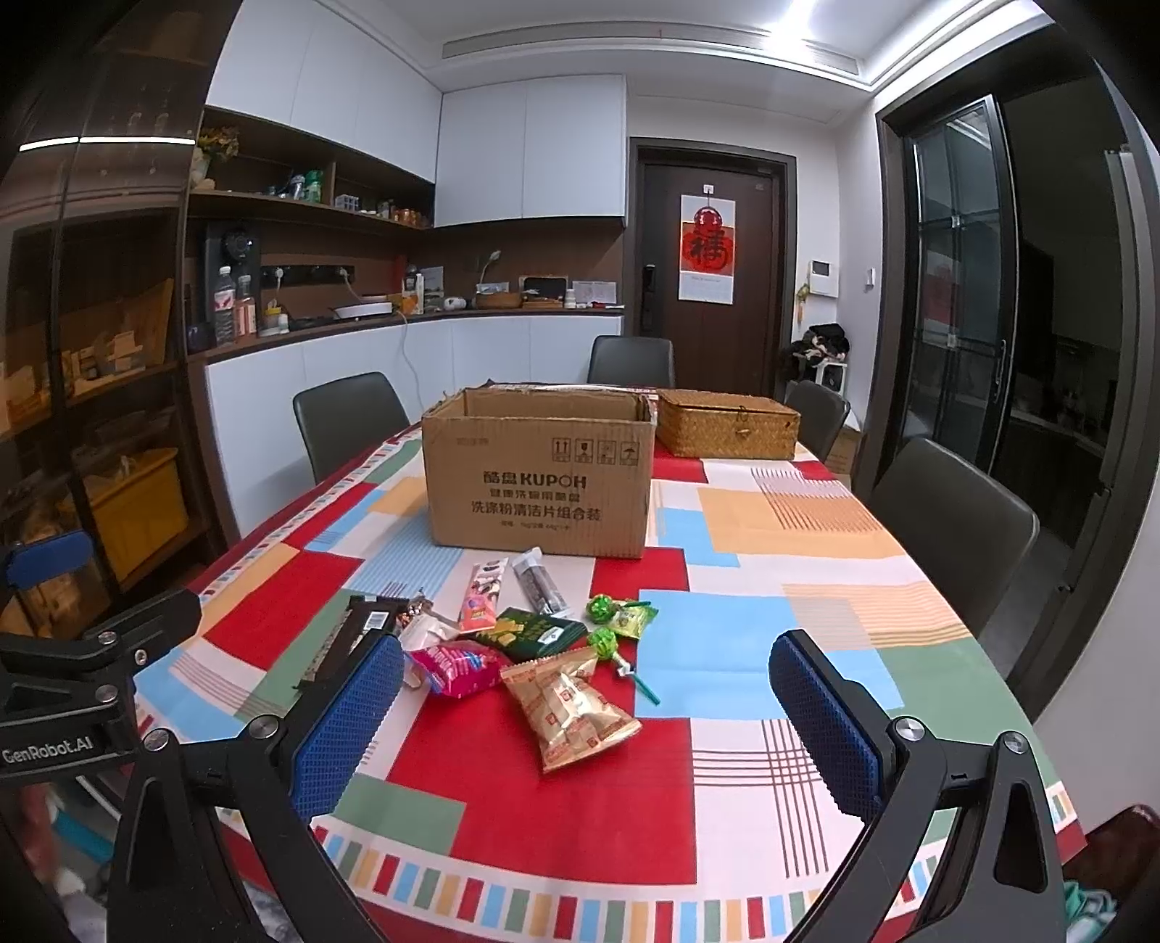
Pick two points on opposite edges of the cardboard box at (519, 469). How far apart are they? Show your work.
Actual size: about 23.0 cm
Edge pixels: (424, 465), (651, 475)
Size in pixels = sqrt((651 - 424)^2 + (475 - 465)^2) = 227 px
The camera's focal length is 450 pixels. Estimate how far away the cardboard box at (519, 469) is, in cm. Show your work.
Distance = focal length * actual size / size in pixels = 450 * 23.0 / 227 = 45.6 cm
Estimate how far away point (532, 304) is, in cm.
221.8
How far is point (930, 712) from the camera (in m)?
0.251
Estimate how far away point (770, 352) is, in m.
2.474
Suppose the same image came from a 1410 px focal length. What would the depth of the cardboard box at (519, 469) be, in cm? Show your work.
Distance = focal length * actual size / size in pixels = 1410 * 23.0 / 227 = 142.9 cm
